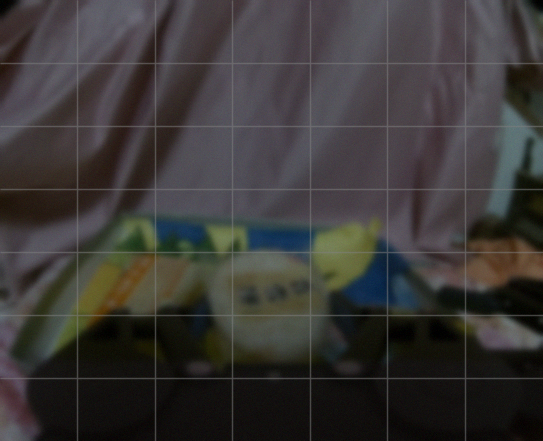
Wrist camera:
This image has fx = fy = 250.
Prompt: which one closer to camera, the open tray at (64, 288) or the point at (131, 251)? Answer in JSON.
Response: {"result": "open tray at (64, 288)"}

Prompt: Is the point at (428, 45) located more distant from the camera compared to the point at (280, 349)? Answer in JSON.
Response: {"result": true}

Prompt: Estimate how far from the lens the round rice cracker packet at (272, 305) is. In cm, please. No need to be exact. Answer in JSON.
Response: {"result_cm": 12}

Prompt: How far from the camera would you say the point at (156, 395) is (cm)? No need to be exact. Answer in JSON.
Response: {"result_cm": 5}

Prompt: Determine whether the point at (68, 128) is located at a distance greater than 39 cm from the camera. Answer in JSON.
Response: {"result": false}

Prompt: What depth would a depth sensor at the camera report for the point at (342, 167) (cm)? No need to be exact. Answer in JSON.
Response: {"result_cm": 42}

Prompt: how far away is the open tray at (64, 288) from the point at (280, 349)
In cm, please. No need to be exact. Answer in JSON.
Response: {"result_cm": 19}

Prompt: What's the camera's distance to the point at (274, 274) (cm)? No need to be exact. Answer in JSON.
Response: {"result_cm": 14}

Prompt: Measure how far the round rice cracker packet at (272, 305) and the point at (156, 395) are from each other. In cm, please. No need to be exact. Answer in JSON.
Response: {"result_cm": 8}

